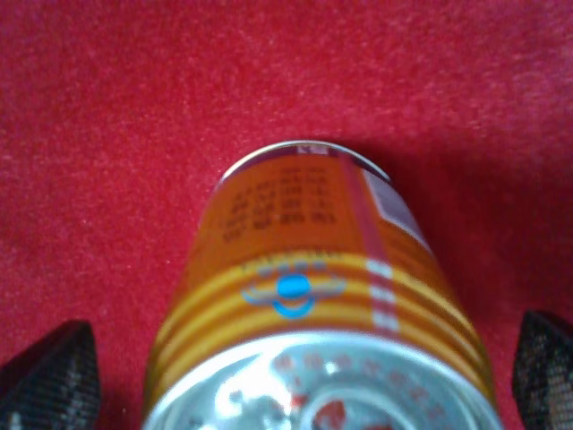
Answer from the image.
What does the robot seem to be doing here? It seems to be reaching in to grasp the object lying between its fingers.
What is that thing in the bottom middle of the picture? It is a metal can with an orange and yellow design and a blue logo.
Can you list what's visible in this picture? An orange can, a red fuzzy surface, two dark gripper fingertips
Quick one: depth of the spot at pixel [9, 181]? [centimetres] 16.3 cm
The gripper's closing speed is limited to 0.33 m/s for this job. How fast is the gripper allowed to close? It may close at up to 0.33 m/s.
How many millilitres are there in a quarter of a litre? There are 250 millilitres in a quarter of a litre.
